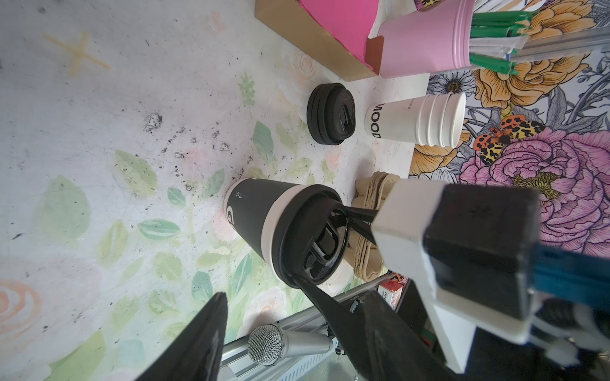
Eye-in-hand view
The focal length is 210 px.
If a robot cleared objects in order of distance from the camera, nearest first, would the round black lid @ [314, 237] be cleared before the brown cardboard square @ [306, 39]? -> yes
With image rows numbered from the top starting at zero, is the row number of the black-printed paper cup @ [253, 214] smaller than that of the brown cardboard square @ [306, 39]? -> no
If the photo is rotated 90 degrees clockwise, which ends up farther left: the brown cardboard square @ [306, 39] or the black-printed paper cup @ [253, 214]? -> the black-printed paper cup
